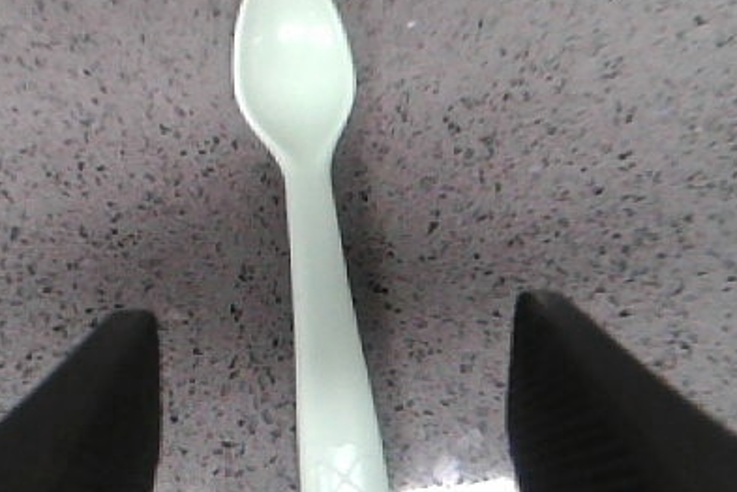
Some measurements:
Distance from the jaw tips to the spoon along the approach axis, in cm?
Approx. 14.2 centimetres
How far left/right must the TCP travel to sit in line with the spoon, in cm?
Left by 0.9 centimetres
